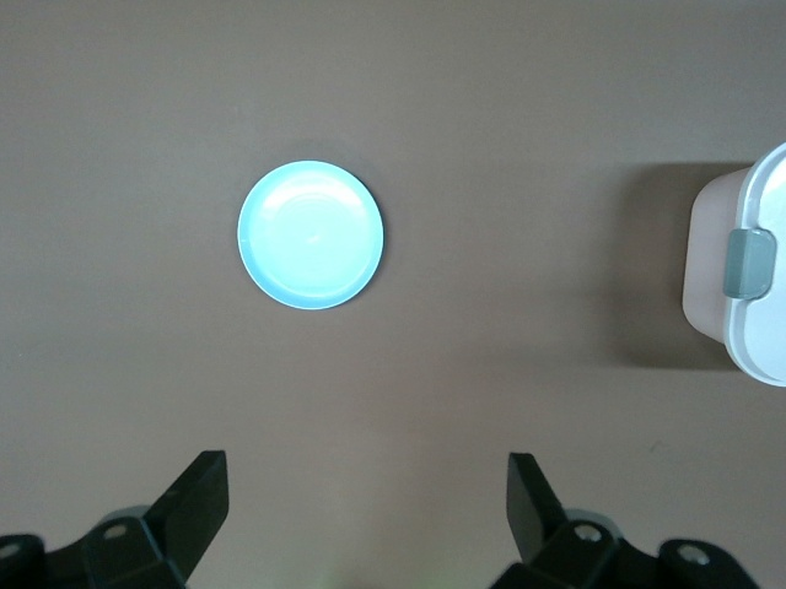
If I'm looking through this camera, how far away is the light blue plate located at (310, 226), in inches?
Around 23.8 inches
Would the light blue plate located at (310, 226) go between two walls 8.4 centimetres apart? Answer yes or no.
No
